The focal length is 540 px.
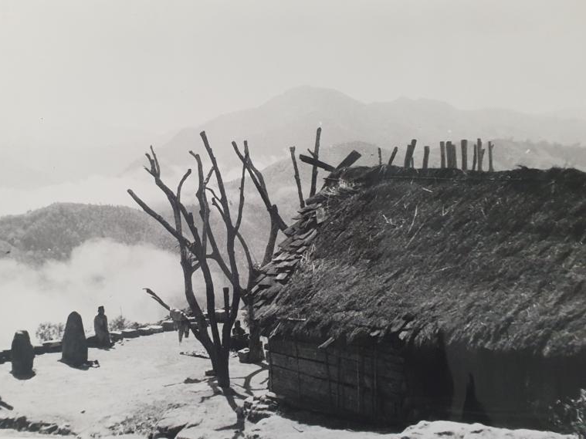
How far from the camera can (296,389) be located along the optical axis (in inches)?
355

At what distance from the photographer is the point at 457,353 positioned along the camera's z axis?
6887mm

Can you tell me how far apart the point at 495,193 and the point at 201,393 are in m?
7.00

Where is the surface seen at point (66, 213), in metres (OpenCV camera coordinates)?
(-14.65, -0.40, 35.25)

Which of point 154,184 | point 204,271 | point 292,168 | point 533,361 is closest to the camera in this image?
point 533,361

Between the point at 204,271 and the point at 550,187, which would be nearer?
the point at 550,187

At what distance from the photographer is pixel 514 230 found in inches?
302

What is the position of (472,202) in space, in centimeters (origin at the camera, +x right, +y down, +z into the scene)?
(280, -27, 851)

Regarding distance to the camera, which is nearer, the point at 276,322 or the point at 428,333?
the point at 428,333

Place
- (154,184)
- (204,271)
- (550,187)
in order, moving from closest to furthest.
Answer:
(550,187)
(204,271)
(154,184)

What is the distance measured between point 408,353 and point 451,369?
617mm

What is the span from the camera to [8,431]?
1064cm

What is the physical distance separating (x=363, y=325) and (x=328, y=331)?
0.65 m

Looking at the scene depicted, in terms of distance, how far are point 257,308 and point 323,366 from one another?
1681 mm

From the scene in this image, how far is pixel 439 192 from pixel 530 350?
3.45m

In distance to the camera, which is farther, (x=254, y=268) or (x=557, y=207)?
(x=254, y=268)

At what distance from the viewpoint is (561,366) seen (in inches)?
251

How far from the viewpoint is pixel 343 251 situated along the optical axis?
30.3 feet

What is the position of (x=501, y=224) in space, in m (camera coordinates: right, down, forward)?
(3.01, 0.08, 7.86)

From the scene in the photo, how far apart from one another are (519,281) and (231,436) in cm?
500

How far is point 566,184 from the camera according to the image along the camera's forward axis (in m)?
7.81

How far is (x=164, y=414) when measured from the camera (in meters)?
10.2

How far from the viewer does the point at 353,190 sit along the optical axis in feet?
34.4
